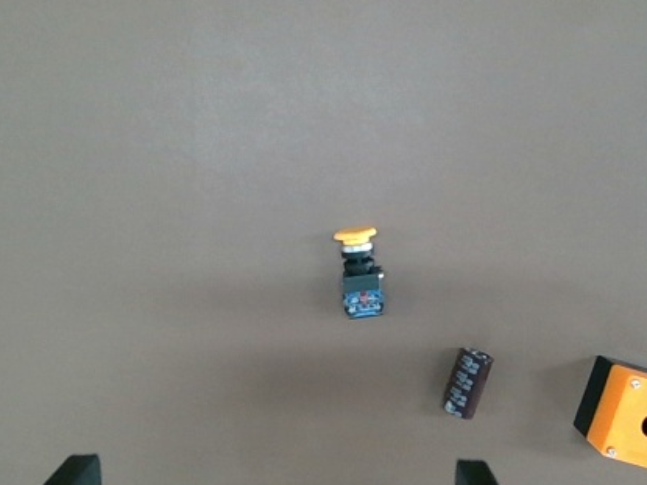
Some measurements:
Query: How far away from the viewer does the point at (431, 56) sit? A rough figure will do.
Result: 22 inches
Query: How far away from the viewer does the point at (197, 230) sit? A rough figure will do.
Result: 22 inches
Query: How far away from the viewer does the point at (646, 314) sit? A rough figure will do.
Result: 23 inches
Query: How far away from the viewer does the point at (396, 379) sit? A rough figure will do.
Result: 23 inches
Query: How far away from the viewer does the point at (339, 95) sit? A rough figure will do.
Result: 22 inches
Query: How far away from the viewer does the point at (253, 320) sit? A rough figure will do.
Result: 23 inches
